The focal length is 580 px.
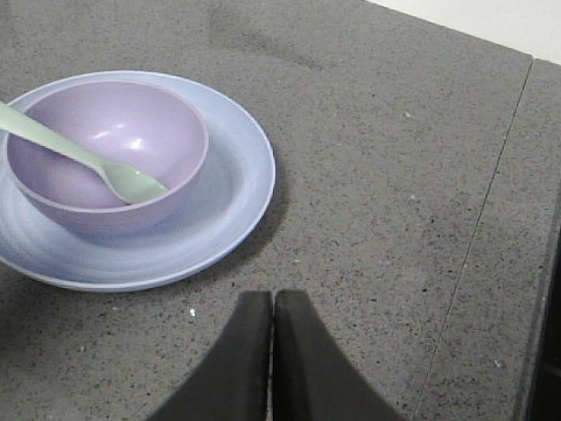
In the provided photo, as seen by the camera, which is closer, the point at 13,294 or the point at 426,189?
the point at 13,294

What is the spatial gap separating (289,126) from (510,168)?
0.639 feet

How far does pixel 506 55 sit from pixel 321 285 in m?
0.397

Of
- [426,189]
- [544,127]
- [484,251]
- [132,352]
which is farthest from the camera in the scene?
[544,127]

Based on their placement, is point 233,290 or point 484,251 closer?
point 233,290

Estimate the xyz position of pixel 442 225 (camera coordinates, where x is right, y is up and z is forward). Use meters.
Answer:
(0.124, -0.011, 0.449)

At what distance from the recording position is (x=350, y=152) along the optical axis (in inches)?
19.48

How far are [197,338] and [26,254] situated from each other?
4.79 inches

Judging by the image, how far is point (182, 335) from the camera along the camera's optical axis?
1.173 feet

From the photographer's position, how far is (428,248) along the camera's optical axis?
1.411 feet

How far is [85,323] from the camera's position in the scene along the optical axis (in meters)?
0.357

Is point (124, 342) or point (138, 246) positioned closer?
point (124, 342)

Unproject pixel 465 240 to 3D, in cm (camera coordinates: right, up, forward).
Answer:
(13.9, -2.3, 44.0)

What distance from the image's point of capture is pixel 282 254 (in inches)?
16.07

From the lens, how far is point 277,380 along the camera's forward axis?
3.99 inches

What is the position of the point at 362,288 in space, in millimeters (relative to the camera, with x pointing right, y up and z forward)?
(55, -53, 398)

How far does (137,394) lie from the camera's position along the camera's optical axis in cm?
33.1

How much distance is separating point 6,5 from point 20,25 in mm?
41

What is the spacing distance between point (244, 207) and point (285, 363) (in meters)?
0.328

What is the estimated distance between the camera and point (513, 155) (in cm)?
51.8

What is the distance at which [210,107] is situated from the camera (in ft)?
1.575

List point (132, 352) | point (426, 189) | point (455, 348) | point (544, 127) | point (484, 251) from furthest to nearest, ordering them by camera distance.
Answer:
point (544, 127), point (426, 189), point (484, 251), point (455, 348), point (132, 352)

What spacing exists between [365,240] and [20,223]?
0.788 ft
